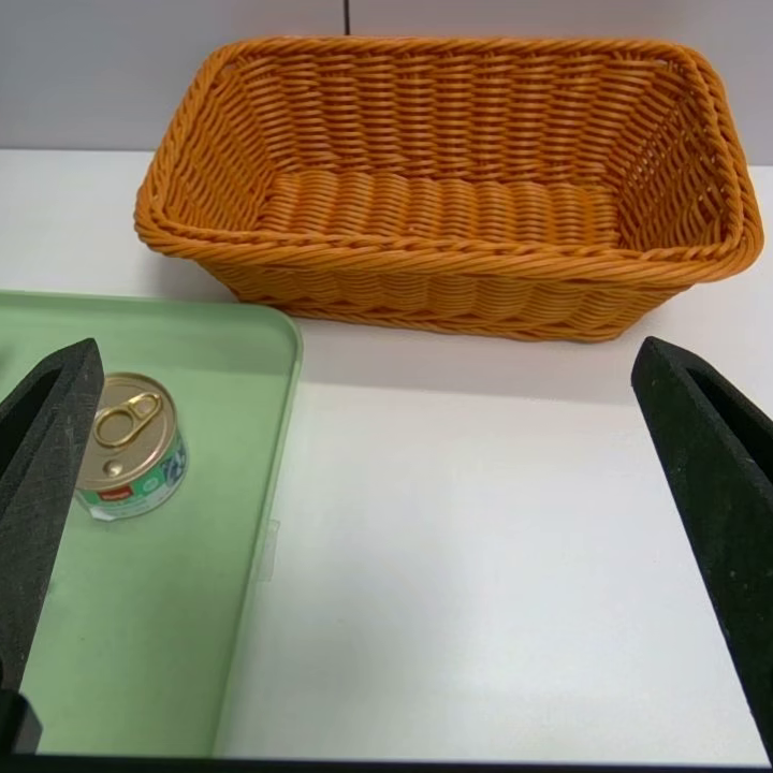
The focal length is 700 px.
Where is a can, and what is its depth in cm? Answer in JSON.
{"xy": [134, 447], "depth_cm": 32.7}
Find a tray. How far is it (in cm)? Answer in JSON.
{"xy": [125, 680], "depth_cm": 29.5}
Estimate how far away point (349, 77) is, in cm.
44.1
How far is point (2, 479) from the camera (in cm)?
8.8
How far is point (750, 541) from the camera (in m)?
0.09
